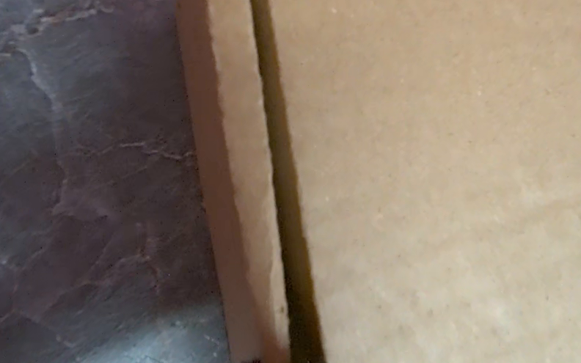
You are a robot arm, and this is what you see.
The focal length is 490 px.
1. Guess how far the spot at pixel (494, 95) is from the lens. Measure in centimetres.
Looks like 11.3 centimetres.
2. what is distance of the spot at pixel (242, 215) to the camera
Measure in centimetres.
Maybe 9.2 centimetres.
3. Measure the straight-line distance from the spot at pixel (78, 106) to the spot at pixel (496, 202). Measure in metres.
roughly 0.105 metres
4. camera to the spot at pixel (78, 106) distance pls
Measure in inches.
It's 5.0 inches away.
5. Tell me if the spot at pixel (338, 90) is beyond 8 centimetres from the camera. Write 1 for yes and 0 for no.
1
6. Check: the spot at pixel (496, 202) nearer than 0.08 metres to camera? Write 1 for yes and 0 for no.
0
